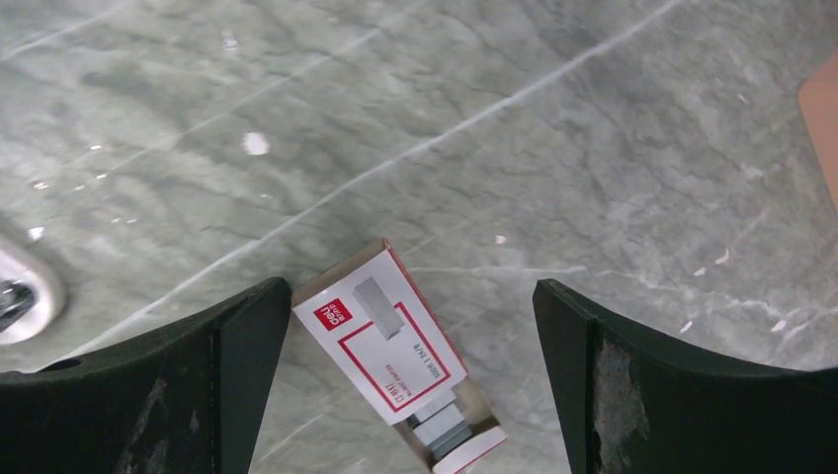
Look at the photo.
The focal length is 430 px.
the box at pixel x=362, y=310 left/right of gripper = Left.
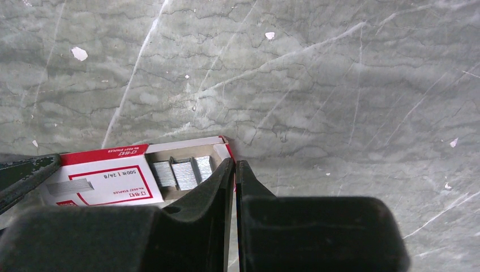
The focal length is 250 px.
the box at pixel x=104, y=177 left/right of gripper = Left.
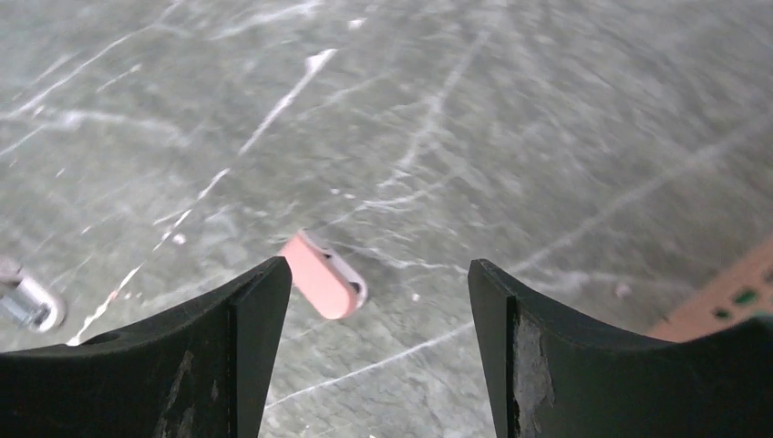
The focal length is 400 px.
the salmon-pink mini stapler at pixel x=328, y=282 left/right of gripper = Left.
